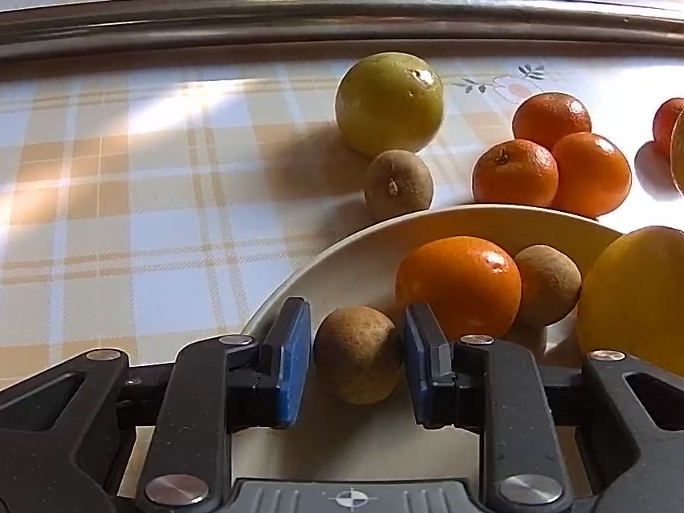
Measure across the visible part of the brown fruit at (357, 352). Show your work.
Real size ≈ 2.5 cm
Edge pixels: (353, 305), (363, 405)
Apparent size = √((363 - 353)² + (405 - 305)²) = 100 px
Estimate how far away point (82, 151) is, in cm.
23.9
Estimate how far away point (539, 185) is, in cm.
22.6
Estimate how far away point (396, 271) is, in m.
0.180
